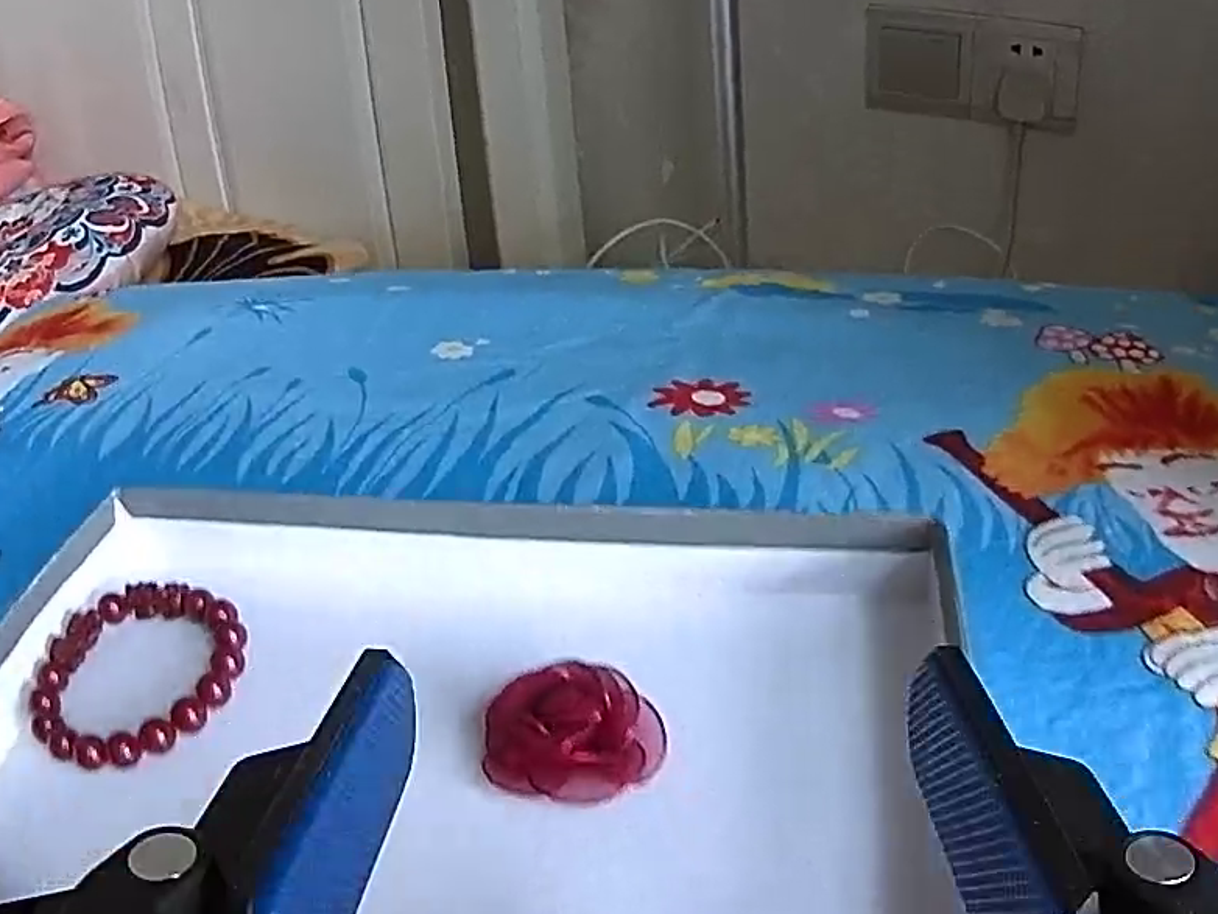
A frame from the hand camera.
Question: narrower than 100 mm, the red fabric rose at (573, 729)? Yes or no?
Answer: yes

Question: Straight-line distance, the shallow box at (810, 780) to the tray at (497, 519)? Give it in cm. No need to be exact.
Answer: About 13 cm apart.

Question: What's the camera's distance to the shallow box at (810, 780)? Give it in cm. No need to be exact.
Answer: Maybe 24 cm.

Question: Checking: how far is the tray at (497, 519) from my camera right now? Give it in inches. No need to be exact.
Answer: Depth: 12 in.

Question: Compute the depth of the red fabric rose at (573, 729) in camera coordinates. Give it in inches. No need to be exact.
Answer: It's 9 in away.

